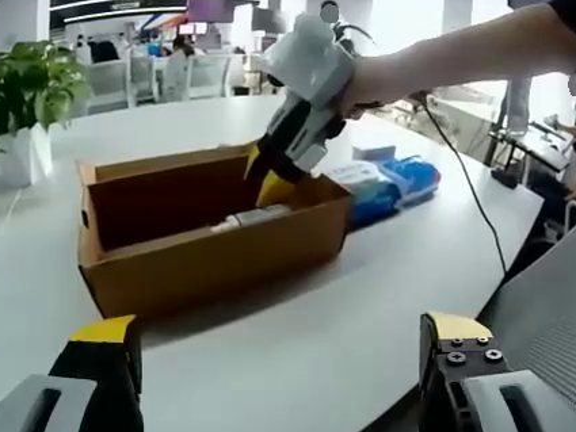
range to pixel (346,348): 10 inches
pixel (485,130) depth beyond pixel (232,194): 58 inches
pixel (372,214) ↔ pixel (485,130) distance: 86 inches
